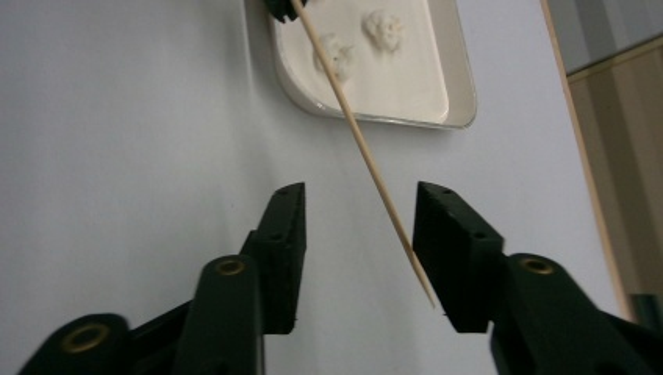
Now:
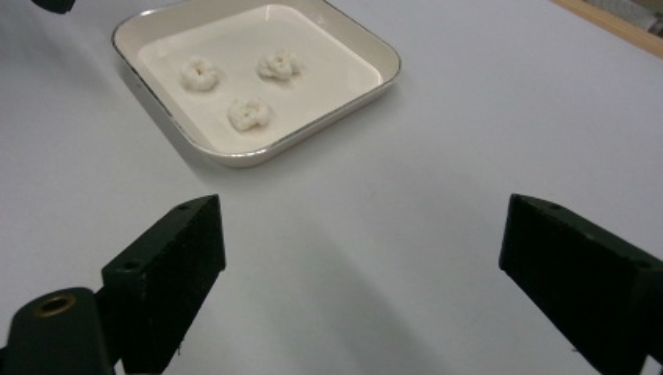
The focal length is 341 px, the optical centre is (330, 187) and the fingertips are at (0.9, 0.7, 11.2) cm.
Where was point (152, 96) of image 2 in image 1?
out of view
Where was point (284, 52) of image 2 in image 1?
[397, 22]
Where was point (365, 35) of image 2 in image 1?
[463, 66]
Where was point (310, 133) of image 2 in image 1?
[371, 121]
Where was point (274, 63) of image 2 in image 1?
[385, 27]
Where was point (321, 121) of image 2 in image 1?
[388, 120]
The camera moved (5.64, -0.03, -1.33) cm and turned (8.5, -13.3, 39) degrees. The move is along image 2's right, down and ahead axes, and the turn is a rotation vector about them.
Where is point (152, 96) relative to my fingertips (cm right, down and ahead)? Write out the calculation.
Same point in image 1: out of view, so can't triangulate
Depth by eye ≈ 18.6 cm
Right of the camera = (x - centre x) * depth / focal length = (152 - 330) * 18.6 / 341 = -9.7 cm
Down from the camera = (y - centre y) * depth / focal length = (96 - 187) * 18.6 / 341 = -5.0 cm
Offset = (right, down, depth) - fingertips = (-9.7, -5.0, 18.6) - (0.9, 0.7, 11.2) = (-10.6, -5.7, 7.4) cm
Between the fingers? no
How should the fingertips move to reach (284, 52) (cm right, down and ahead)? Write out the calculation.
Same point in image 1: (397, 22)
Lens distortion: small
Without the rotation = (397, 22) rotated by (-8.5, 13.3, -39) degrees = (368, 43)
Shift in x = 368 - 284 = 84 px
Pixels from centre = 368 - 330 = 38 px
Depth = (focal length * move right - pixels from centre * move ahead) / shift = (341 * 5.64 - 38 * (-1.33)) / 84 = (1923.24 - (-50.54)) / 84 = 1973.78 / 84 = 23.5 cm
Right of the camera = (x - centre x) * depth / focal length = (284 - 330) * 23.5 / 341 = -3.2 cm
Down from the camera = (y - centre y) * depth / focal length = (52 - 187) * 23.5 / 341 = -9.3 cm
Offset = (right, down, depth) - fingertips = (-3.2, -9.3, 23.5) - (0.9, 0.7, 11.2) = (-4.1, -10.0, 12.3) cm
Between the fingers? no
